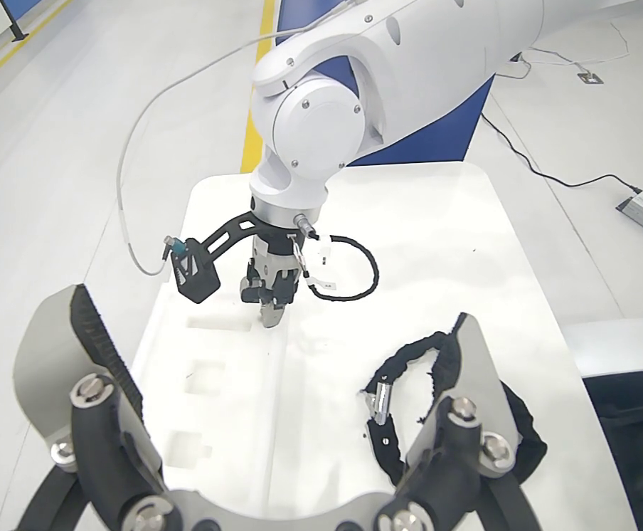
Q1. hey which is further back, the surface at (30,92) or the surface at (444,272)
A1. The surface at (30,92) is farther.

Q2. What is the distance between the camera and the surface at (575,512)?
A2. About 36 cm from the camera.

Q3. Estimate how far from the lens the surface at (232,58) is.
A3. The surface at (232,58) sits about 246 cm away.

